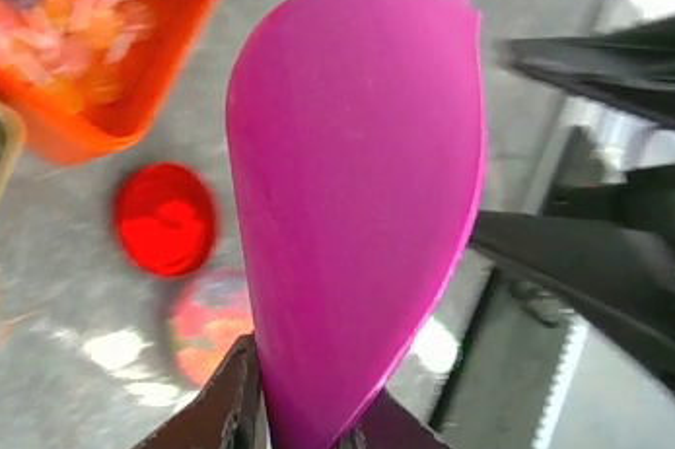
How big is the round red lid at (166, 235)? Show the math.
Real span ≈ 6.3 cm
Endpoints: (166, 164), (166, 276)
Apparent span = 276 − 164 = 112 px
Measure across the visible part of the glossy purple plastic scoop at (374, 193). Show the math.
Real span ≈ 4.0 cm
Endpoints: (238, 200), (478, 189)
Apparent span = √((478 − 238)² + (200 − 189)²) = 240 px
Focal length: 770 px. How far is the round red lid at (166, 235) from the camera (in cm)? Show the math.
Distance = focal length × real span / apparent span = 770 × 6.3 / 112 = 43.3 cm
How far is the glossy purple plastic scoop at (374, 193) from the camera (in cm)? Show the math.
Distance = focal length × real span / apparent span = 770 × 4.0 / 240 = 12.8 cm
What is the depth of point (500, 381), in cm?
63.2
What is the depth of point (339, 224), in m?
0.118
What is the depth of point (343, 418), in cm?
10.0
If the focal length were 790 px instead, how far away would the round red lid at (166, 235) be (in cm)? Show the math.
Distance = focal length × real span / apparent span = 790 × 6.3 / 112 = 44.4 cm
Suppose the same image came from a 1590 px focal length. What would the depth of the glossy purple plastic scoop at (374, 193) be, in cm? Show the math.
Distance = focal length × real span / apparent span = 1590 × 4.0 / 240 = 26.5 cm
